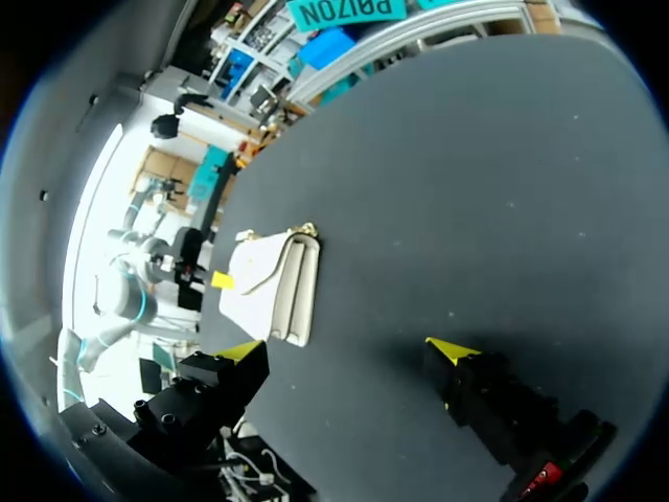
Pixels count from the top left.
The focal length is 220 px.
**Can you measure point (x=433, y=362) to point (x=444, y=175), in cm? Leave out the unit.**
16.6

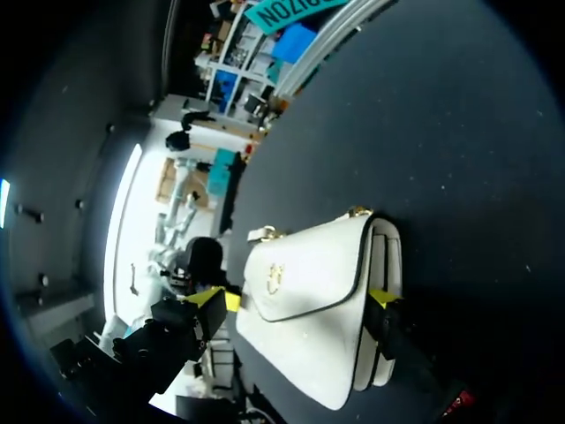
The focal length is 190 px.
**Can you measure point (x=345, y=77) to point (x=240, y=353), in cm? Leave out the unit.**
65.2

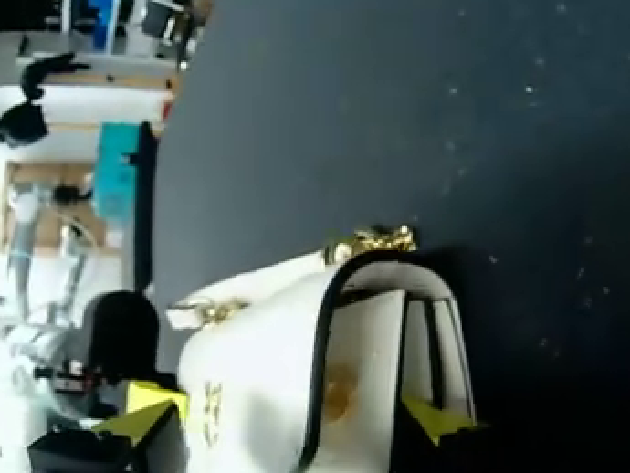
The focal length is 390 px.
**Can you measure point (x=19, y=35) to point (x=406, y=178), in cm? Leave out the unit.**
440.1

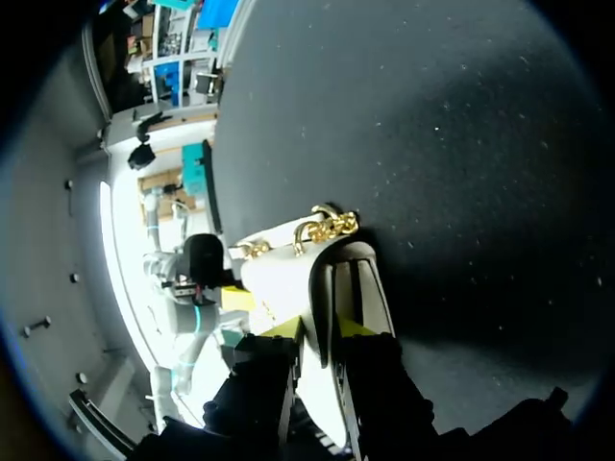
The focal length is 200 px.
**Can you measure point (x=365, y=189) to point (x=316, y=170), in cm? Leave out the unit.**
4.4

